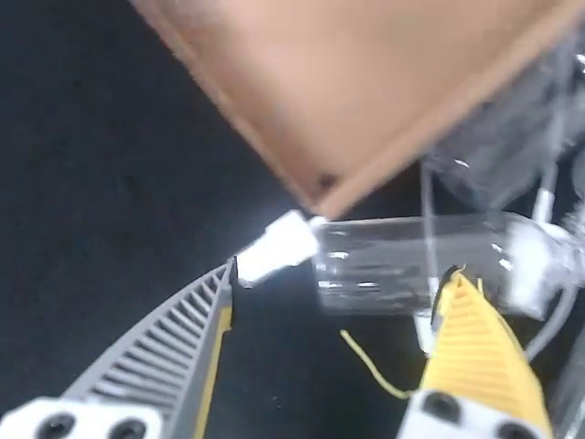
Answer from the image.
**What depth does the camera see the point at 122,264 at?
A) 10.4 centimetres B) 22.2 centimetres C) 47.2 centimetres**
B

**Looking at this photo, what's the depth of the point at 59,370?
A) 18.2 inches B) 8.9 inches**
B

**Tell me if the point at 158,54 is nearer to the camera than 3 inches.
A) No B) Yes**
A

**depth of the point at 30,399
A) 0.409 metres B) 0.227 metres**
B

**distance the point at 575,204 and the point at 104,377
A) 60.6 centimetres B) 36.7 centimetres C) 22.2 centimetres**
C

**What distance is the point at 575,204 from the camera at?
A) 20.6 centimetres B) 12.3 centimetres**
A

